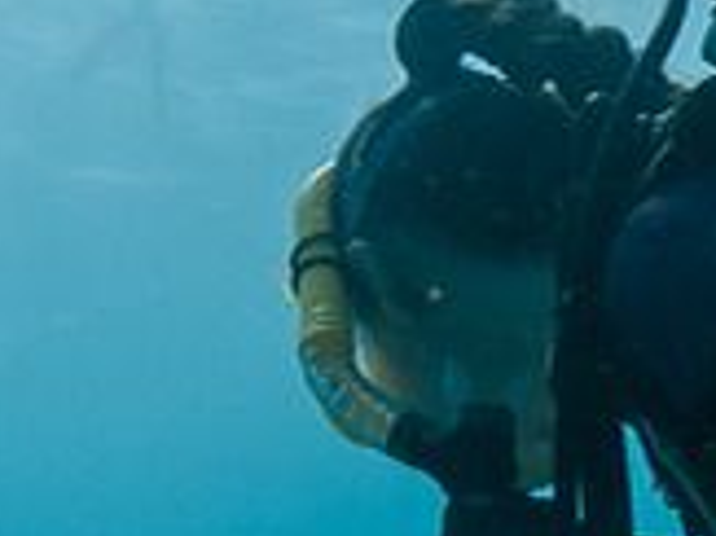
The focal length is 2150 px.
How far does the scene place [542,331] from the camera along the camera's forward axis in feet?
10.7

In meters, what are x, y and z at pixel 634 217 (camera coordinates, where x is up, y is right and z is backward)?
(0.06, 0.31, -2.47)

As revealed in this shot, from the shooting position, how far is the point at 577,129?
3004 mm

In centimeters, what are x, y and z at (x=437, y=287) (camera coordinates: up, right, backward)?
(-3, 12, -324)

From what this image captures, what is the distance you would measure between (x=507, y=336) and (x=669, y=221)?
897 mm

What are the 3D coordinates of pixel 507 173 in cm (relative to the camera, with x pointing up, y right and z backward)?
(14, 21, -313)

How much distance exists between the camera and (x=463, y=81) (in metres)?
3.23

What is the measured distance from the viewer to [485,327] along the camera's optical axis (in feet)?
10.8

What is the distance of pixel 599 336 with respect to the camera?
2556 mm

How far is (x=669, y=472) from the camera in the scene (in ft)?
8.65

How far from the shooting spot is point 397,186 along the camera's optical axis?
10.4ft

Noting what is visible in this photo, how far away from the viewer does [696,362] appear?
2348 mm

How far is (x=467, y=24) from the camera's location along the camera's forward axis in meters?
3.30
